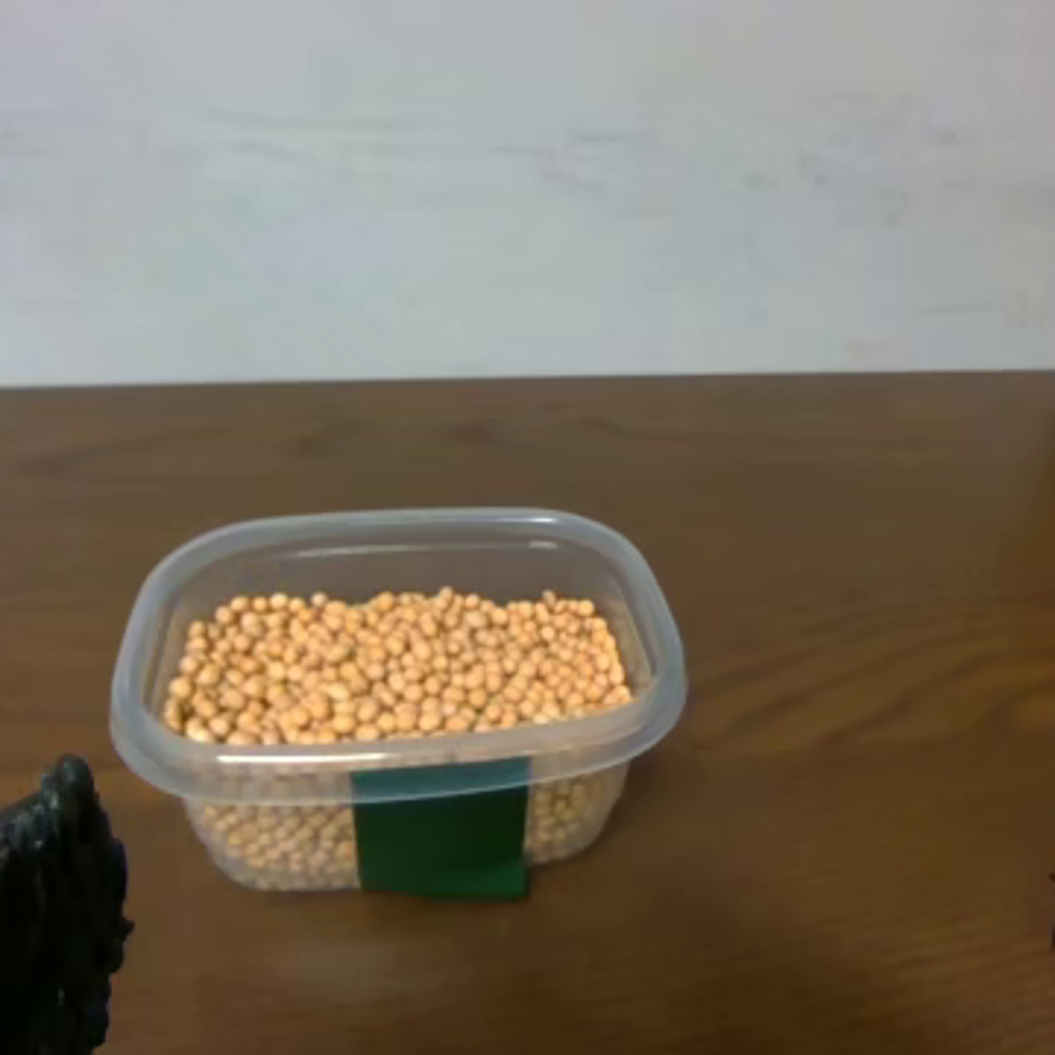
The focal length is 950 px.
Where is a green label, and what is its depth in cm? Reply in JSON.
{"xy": [441, 839], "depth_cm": 25.9}
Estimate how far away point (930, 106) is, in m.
0.583
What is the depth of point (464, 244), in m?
0.571
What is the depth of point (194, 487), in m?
0.482
